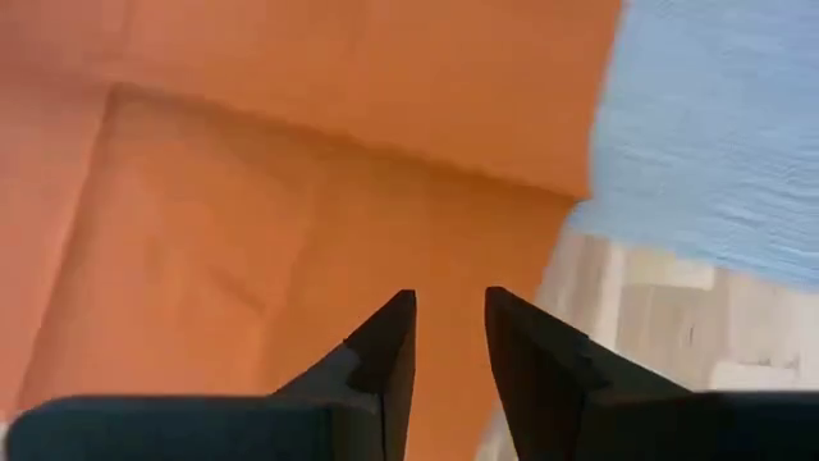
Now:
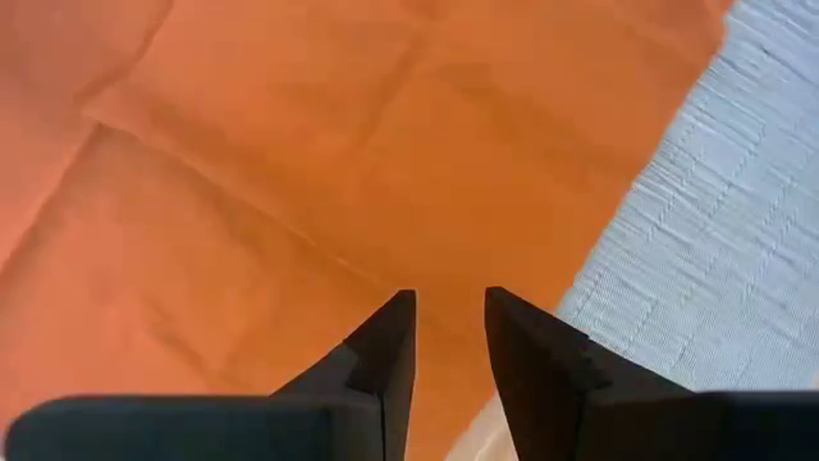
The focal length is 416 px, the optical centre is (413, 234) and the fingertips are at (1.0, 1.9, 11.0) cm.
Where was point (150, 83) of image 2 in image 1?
[144, 48]
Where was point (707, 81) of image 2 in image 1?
out of view
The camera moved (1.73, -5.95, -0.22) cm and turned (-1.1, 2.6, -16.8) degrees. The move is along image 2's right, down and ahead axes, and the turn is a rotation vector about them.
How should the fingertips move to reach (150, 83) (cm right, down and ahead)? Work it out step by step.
Same point in image 1: (144, 48)
Lens distortion: small
Corrected for the turn = (144, 48) rotated by (1.1, -2.6, 16.8) degrees = (184, -43)
Disparity in y = -43 - 83 = -126 px
Pixels from centre = -43 - 234 = -277 px
Depth = (focal length * move down - pixels from centre * move ahead) / disparity = (416 * (-5.95) - (-277) * (-0.22)) / (-126) = (-2475.2 - 60.94) / (-126) = -2536.14 / (-126) = 20.1 cm
Right of the camera = (x - centre x) * depth / focal length = (150 - 413) * 20.1 / 416 = -12.7 cm
Down from the camera = (y - centre y) * depth / focal length = (83 - 234) * 20.1 / 416 = -7.3 cm
Offset = (right, down, depth) - fingertips = (-12.7, -7.3, 20.1) - (1.0, 1.9, 11.0) = (-13.7, -9.2, 9.1) cm
Between the fingers? no
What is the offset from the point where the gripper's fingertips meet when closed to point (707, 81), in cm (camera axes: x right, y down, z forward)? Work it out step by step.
Same point in image 1: out of view, so can't triangulate
Estimated depth ~ 20.1 cm
Right of the camera ~ 14.4 cm
Down from the camera ~ -7.5 cm
Offset = (right, down, depth) - fingertips = (14.4, -7.5, 20.1) - (1.0, 1.9, 11.0) = (13.4, -9.4, 9.1) cm
Between the fingers? no
